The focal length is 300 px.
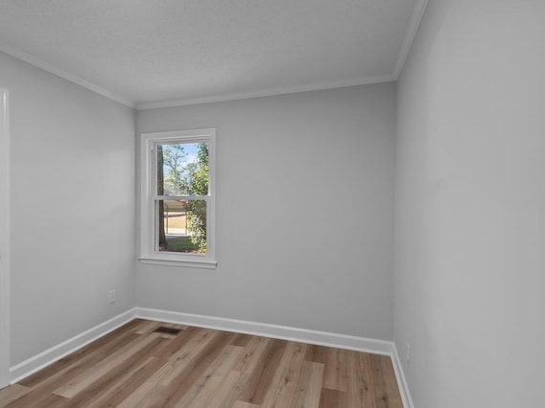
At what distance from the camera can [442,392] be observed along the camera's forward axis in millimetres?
1366

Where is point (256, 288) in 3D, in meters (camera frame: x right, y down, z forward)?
(-0.18, 0.92, 3.21)

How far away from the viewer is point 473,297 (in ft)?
3.46

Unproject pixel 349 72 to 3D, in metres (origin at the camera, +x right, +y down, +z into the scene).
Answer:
(0.70, -1.20, 2.75)

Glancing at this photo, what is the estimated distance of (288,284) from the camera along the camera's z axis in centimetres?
312

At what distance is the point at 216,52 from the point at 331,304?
8.30 ft

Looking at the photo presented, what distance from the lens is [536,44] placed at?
2.30 feet

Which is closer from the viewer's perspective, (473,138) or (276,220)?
(473,138)

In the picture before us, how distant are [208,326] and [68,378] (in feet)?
4.51

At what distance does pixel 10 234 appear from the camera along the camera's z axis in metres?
2.24

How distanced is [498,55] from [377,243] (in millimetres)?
2186

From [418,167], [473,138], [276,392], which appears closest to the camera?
[473,138]

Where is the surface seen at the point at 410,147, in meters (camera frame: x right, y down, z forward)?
(0.99, -0.40, 2.18)

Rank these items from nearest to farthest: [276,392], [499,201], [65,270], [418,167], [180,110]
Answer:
[499,201]
[418,167]
[276,392]
[65,270]
[180,110]

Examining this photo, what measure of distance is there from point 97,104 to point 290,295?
9.33ft

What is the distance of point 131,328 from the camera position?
3.27 m

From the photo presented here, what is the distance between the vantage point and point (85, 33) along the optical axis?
2.05 m

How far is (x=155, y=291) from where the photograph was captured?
3555 millimetres

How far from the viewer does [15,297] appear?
89.7 inches

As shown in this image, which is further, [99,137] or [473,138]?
[99,137]

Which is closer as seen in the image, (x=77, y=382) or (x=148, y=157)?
(x=77, y=382)

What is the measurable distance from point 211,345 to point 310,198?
1.77 m

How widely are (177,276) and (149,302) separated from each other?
0.53 metres
